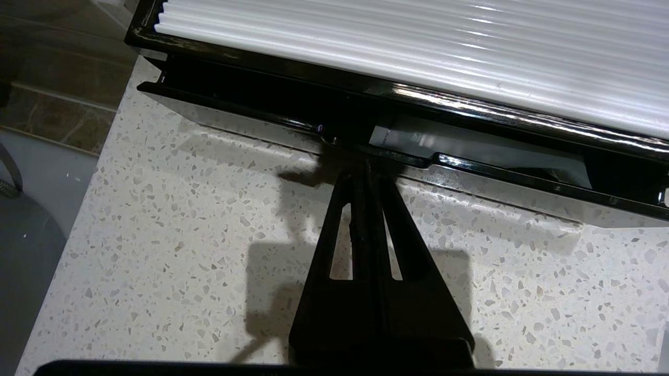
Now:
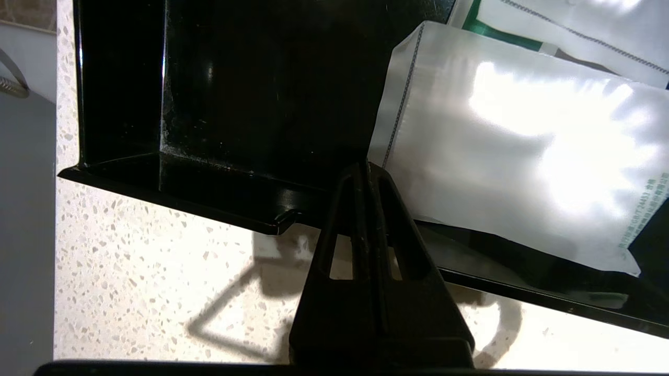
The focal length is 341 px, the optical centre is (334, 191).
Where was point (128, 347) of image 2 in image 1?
out of view
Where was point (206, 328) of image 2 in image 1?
out of view
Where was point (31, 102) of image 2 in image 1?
[23, 203]
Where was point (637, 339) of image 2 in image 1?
out of view
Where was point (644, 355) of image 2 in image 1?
out of view
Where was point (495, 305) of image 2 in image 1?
out of view
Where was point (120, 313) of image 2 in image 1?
out of view
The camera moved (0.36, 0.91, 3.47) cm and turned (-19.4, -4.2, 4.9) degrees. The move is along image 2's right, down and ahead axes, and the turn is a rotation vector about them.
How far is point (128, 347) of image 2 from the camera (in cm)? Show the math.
Match in image 1: out of view, so can't triangulate
Depth ≈ 20.2 cm
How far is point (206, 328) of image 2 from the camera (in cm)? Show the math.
Match in image 1: out of view, so can't triangulate
Depth ≈ 18.7 cm
